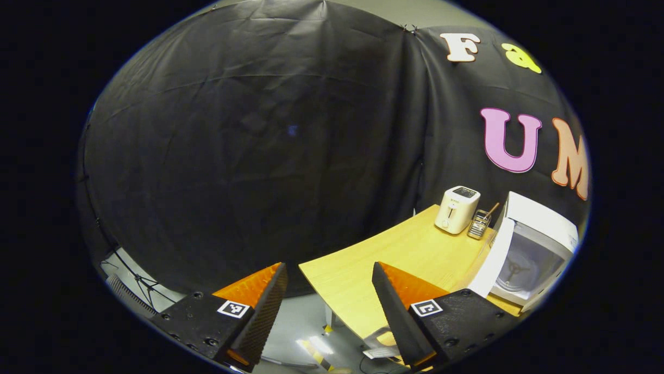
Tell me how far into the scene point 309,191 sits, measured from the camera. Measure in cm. about 59.4 cm
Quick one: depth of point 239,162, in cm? about 47.3 cm
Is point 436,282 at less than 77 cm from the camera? yes
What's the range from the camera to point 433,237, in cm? about 51.6 cm
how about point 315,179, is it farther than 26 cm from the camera yes
